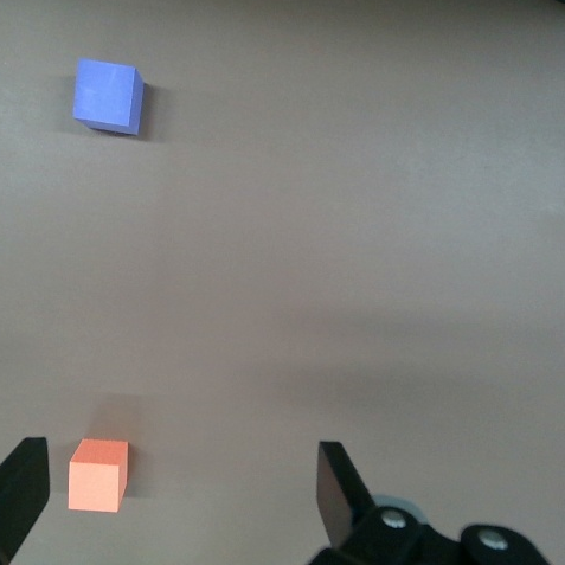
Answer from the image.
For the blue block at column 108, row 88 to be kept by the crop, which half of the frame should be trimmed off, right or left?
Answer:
Right
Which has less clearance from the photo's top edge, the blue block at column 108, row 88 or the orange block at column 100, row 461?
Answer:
The blue block
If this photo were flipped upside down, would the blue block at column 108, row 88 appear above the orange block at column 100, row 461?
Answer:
No
